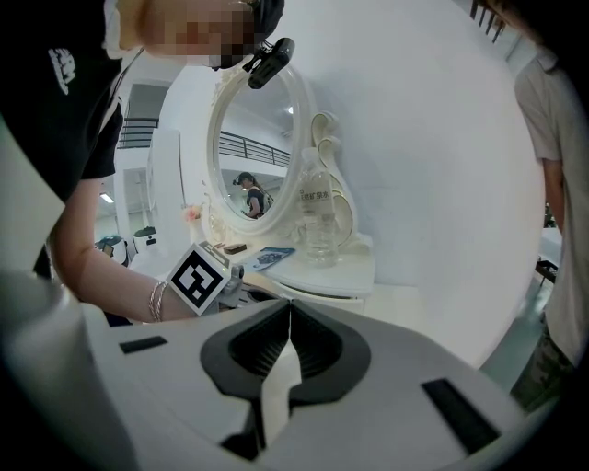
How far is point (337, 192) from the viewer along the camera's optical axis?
0.930 feet

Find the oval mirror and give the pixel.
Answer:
[248,155]

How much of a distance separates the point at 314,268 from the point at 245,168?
0.435 meters

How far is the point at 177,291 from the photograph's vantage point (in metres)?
0.136

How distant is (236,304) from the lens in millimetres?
171

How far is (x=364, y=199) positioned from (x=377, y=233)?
8.5 centimetres

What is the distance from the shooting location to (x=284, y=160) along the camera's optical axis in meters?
0.375

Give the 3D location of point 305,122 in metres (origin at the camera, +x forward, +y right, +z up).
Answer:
(0.270, 0.027, 0.247)

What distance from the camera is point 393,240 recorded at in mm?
281

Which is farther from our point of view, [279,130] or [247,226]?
[247,226]

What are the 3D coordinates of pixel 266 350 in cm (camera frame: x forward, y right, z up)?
(6.9, -1.6, -7.3)

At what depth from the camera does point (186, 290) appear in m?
0.139

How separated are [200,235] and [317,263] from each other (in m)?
0.662

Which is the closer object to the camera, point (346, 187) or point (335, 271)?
point (335, 271)

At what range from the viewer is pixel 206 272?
0.148m

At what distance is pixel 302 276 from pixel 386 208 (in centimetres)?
23.5

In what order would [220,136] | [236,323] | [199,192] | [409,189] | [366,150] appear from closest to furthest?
[236,323] < [409,189] < [366,150] < [220,136] < [199,192]

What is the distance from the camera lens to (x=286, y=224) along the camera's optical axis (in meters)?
0.377
